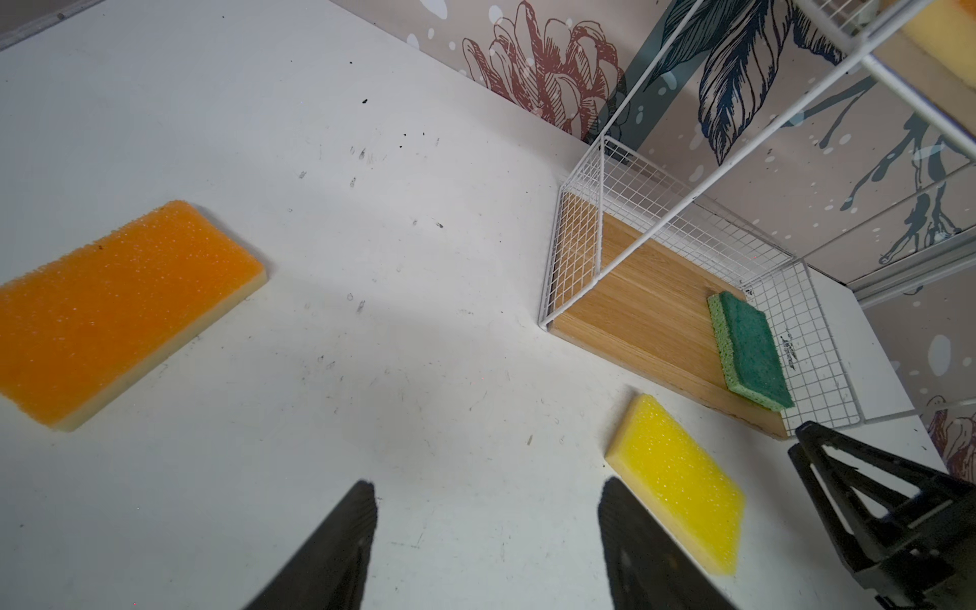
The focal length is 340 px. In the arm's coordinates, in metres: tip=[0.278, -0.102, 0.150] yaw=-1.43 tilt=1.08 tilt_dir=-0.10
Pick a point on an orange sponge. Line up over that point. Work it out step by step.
Orange sponge: pixel (99, 314)
Where the gripper would land: (387, 516)
Gap right in the picture ≈ -0.163 m
Gap up in the picture ≈ 0.084 m
Picture right, in the arm's axes = (cos(yaw), sin(yaw)) = (cos(-1.43), sin(-1.43)) = (0.140, -0.990)
Picture up, in the arm's axes = (-sin(yaw), cos(yaw)) = (0.990, 0.140)
Move = gap right × picture right + gap up × picture up = -0.163 × (0.140, -0.990) + 0.084 × (0.990, 0.140) = (0.060, 0.173) m
Target = tip + move = (0.278, -0.102) + (0.060, 0.173) = (0.338, 0.071) m
Length of the move = √(0.060² + 0.173²) = 0.183 m
Lined up before the move (within 0.02 m)? 0.183 ≥ 0.02, so no
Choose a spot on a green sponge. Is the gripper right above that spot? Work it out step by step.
Green sponge: pixel (747, 348)
Where the gripper would land: (387, 516)
Gap right in the picture ≈ 0.359 m
Gap up in the picture ≈ 0.144 m
Picture right, in the arm's axes = (cos(yaw), sin(yaw)) = (cos(-1.43), sin(-1.43)) = (0.140, -0.990)
Picture up, in the arm's axes = (-sin(yaw), cos(yaw)) = (0.990, 0.140)
Move = gap right × picture right + gap up × picture up = 0.359 × (0.140, -0.990) + 0.144 × (0.990, 0.140) = (0.193, -0.335) m
Target = tip + move = (0.278, -0.102) + (0.193, -0.335) = (0.471, -0.437) m
Length of the move = √(0.193² + (-0.335)²) = 0.387 m
Lined up (within 0.02 m)? 0.387 ≥ 0.02, so no
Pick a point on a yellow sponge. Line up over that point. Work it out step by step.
Yellow sponge: pixel (696, 500)
Where the gripper would land: (387, 516)
Gap right in the picture ≈ 0.238 m
Gap up in the picture ≈ 0.009 m
Picture right, in the arm's axes = (cos(yaw), sin(yaw)) = (cos(-1.43), sin(-1.43)) = (0.140, -0.990)
Picture up, in the arm's axes = (-sin(yaw), cos(yaw)) = (0.990, 0.140)
Move = gap right × picture right + gap up × picture up = 0.238 × (0.140, -0.990) + 0.009 × (0.990, 0.140) = (0.042, -0.234) m
Target = tip + move = (0.278, -0.102) + (0.042, -0.234) = (0.320, -0.336) m
Length of the move = √(0.042² + (-0.234)²) = 0.238 m
Lined up before the move (within 0.02 m)? 0.238 ≥ 0.02, so no
